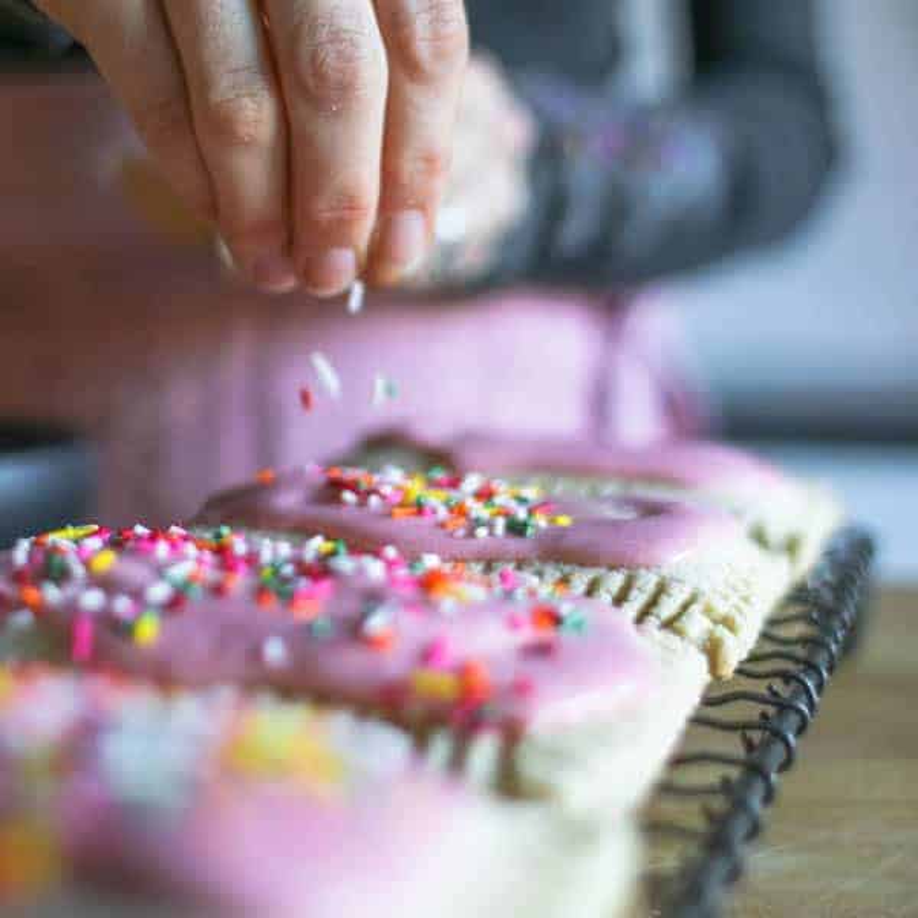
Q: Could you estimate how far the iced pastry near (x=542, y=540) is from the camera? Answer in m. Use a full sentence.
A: The estimated depth of the iced pastry near (x=542, y=540) from the camera is 0.405 meters.
